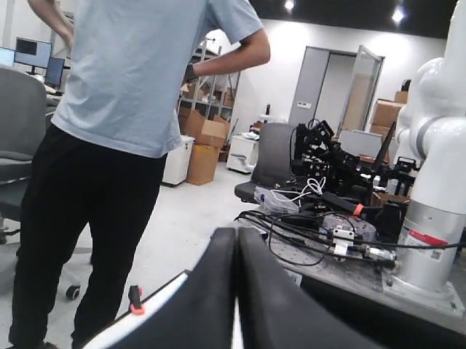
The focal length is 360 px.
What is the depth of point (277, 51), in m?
6.454
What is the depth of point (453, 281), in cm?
73.5
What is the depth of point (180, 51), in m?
0.973
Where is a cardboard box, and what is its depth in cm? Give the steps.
Pixel: (387, 109)
Opposite edges: (385, 126), (390, 101)
Size in pixels = √((390 − 385)² + (126 − 101)²) = 25 px
Physical size ≈ 22.8 cm
Distance = focal length × physical size ÷ size in pixels = 360 × 22.8 ÷ 25 = 328.3 cm
